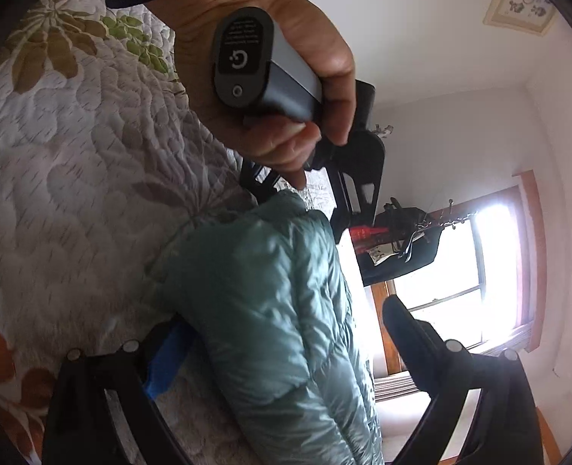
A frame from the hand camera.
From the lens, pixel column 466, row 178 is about 1.61 m away.
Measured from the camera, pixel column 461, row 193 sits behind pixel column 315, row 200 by 0.97 m.
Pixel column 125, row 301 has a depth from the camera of 0.08 m.
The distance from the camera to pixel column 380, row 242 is 1.68 m.
